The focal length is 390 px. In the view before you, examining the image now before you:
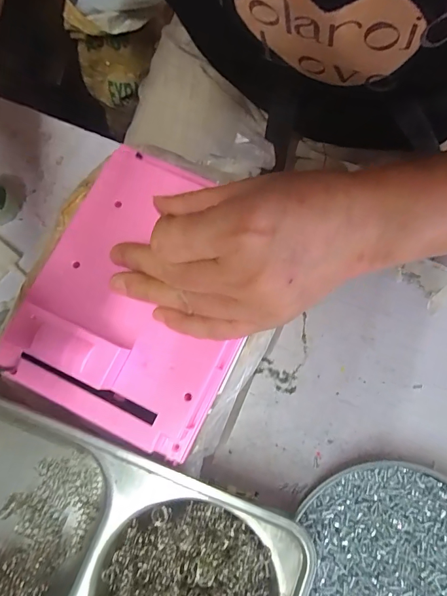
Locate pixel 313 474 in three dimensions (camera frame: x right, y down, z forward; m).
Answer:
(0.061, 0.116, 0.254)

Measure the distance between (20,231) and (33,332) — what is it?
12.8 cm

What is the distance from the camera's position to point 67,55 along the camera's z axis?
686 millimetres

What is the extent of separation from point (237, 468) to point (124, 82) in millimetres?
702

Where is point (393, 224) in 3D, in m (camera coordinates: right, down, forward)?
(0.090, -0.039, 0.199)

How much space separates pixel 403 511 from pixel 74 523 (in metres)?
0.204

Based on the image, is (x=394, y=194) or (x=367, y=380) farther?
(x=367, y=380)

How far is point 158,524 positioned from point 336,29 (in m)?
0.285

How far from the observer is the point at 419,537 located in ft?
0.743

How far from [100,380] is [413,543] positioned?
0.207 metres

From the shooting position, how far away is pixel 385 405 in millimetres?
259

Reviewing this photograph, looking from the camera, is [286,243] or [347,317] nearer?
[286,243]

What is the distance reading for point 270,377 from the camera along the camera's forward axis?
27.2cm

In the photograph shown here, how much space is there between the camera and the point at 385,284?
27.4 centimetres

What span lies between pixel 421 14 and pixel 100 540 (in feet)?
1.053

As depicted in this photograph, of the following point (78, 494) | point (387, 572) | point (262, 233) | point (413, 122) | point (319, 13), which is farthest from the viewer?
point (413, 122)

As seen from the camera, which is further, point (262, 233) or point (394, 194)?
point (394, 194)

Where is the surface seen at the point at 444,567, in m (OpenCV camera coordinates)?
(0.131, 0.159, 0.221)

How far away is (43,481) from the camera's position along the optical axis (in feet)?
0.869

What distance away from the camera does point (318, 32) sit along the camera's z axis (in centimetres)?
20.9

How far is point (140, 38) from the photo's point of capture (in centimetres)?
67.8

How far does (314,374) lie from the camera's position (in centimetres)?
26.9

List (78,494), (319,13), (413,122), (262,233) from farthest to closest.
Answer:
1. (413,122)
2. (78,494)
3. (319,13)
4. (262,233)
